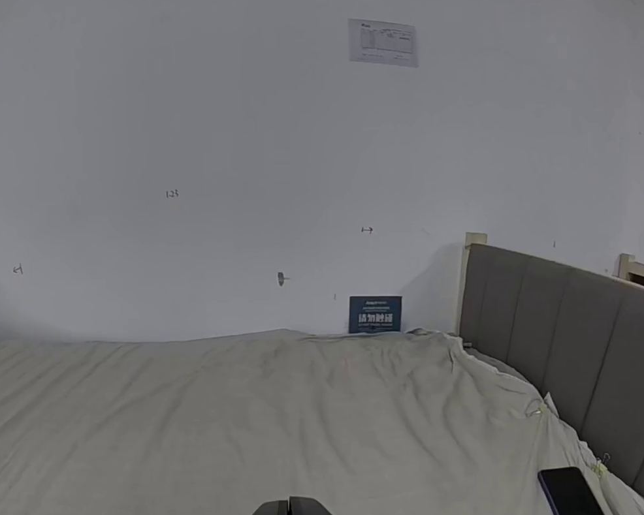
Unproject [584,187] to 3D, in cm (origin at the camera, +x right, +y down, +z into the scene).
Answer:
(104.1, -33.4, 125.6)

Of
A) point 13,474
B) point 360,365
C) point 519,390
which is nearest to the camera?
point 13,474

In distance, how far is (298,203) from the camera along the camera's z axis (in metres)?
1.17

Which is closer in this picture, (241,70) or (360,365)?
(360,365)

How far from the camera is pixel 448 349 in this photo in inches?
38.11

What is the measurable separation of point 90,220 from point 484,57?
1469mm

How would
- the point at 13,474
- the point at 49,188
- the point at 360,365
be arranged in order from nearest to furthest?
the point at 13,474
the point at 360,365
the point at 49,188

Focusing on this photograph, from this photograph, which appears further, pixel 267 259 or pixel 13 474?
pixel 267 259

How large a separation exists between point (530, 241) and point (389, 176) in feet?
1.92

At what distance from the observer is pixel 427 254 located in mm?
1227

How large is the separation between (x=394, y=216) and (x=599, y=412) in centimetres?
84.5

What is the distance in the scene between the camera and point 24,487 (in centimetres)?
36.8

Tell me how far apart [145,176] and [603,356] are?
127.5 centimetres

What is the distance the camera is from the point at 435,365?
876mm

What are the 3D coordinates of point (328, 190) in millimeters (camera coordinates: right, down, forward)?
(23, -213, 1171)

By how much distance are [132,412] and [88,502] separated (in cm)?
26.1

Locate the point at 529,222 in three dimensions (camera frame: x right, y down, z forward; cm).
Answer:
(75.9, -15.9, 125.0)

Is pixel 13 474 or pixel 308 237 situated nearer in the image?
pixel 13 474

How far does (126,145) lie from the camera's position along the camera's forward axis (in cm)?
108.3

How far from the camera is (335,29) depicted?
1.11 metres

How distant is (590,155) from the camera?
124.4 cm

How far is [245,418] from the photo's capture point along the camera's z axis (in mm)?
638

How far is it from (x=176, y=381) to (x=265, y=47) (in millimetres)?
1035
